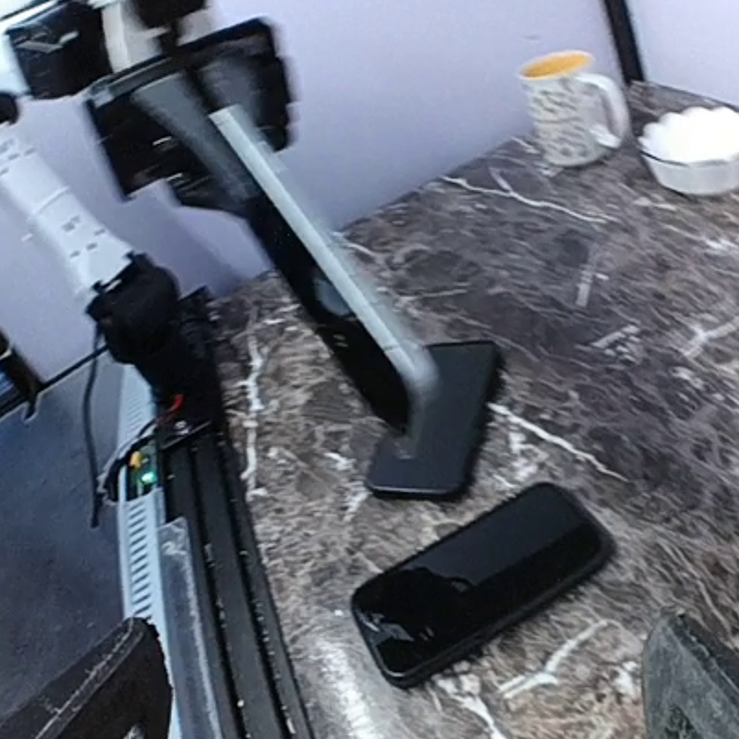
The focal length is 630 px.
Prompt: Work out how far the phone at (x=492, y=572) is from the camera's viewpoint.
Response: Approximately 35.1 cm.

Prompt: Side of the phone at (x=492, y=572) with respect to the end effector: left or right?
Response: Right.

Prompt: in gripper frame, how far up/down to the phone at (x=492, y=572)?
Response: Down: 18.7 cm.

